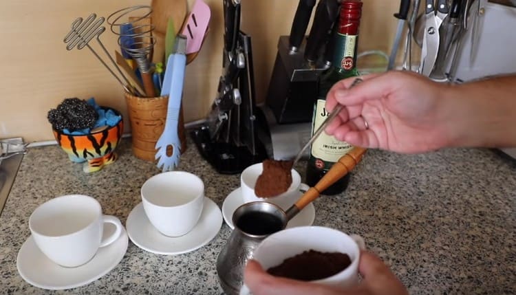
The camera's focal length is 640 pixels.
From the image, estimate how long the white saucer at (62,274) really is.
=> ~13.5 cm
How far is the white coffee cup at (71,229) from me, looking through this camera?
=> ~82.9 cm
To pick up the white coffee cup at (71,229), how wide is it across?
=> ~11.7 cm
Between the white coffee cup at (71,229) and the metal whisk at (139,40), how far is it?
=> ~34.1 cm
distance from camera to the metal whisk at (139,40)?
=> ~101.8 cm
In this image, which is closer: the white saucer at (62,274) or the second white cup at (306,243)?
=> the second white cup
